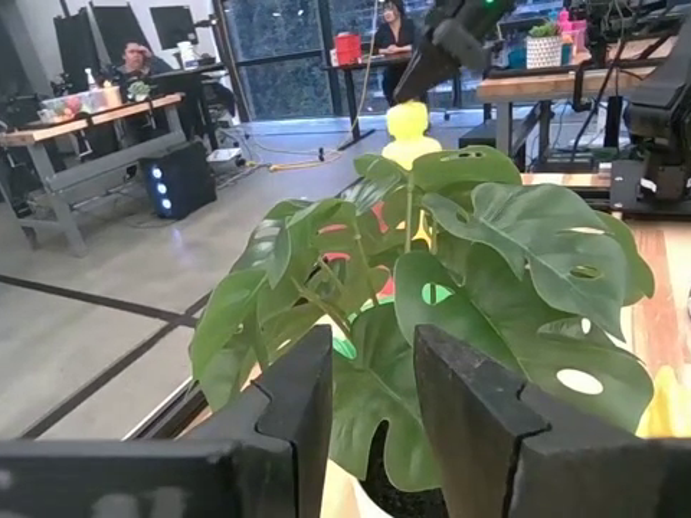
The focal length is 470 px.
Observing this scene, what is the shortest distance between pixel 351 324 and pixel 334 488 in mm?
185

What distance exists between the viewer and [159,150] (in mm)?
3509

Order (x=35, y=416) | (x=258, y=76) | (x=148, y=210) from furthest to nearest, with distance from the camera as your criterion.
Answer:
(x=258, y=76)
(x=148, y=210)
(x=35, y=416)

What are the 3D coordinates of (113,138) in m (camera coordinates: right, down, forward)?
(-1.733, -0.894, 3.426)

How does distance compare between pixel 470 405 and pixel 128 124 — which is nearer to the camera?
pixel 470 405

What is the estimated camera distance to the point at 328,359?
88mm

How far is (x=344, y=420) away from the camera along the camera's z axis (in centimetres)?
16.2

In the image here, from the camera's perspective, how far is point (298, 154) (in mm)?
4630

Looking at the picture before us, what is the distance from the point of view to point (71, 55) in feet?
11.560

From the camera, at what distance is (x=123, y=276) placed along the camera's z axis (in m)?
2.813

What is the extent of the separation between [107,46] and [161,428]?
12.940 feet

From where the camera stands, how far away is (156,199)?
346.5 centimetres

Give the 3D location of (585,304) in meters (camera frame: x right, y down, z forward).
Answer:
(0.073, 0.014, 0.142)

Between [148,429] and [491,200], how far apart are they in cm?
33.1

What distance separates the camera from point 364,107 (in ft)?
14.569

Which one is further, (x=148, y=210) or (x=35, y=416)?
(x=148, y=210)

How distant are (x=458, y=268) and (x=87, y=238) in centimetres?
392.3

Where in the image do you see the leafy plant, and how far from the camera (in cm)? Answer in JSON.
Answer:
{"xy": [448, 274], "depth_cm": 15.8}
